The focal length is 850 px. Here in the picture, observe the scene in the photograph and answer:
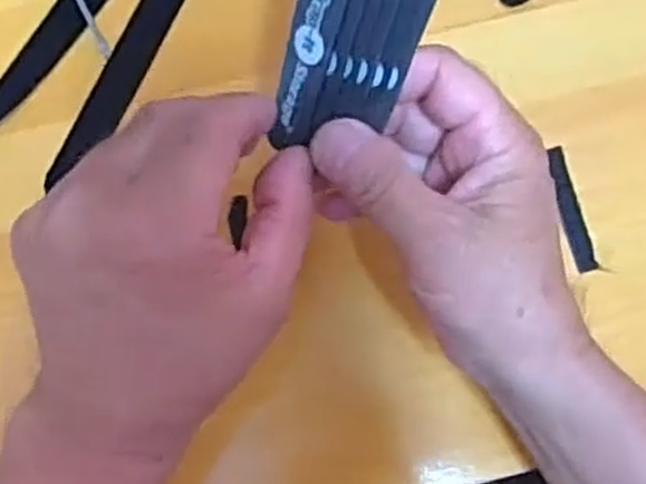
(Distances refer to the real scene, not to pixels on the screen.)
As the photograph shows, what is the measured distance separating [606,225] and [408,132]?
0.411ft

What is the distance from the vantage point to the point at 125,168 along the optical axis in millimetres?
264

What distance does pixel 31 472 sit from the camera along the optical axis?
290mm

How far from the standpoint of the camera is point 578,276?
401 millimetres

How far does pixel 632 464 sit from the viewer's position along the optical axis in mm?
313

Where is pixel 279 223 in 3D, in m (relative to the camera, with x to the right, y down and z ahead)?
(-0.015, -0.006, 0.300)

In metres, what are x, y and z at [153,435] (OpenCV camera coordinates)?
(-0.058, 0.066, 0.285)

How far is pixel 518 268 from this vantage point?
0.30 metres

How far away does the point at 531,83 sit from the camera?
16.34 inches

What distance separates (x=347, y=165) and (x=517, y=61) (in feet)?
0.48

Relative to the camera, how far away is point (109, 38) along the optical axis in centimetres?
41.8

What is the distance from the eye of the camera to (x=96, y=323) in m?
0.27

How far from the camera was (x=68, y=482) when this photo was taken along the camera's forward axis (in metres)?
0.28

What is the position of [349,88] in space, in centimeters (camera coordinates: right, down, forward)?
(0.9, -5.3, 30.6)

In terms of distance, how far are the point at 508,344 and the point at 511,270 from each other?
27 millimetres
